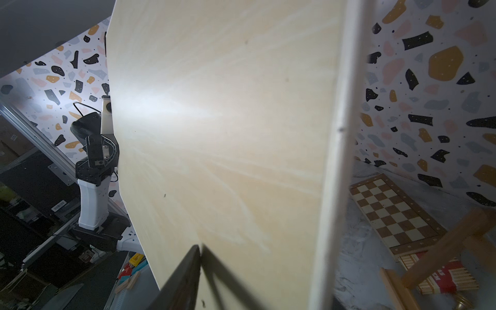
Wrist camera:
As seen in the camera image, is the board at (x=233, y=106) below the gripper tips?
no

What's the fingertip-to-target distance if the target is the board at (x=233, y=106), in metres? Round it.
0.07 m

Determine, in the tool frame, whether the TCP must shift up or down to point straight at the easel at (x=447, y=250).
down

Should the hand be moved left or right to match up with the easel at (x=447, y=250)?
right

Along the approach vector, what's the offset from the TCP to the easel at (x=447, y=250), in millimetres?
110 mm

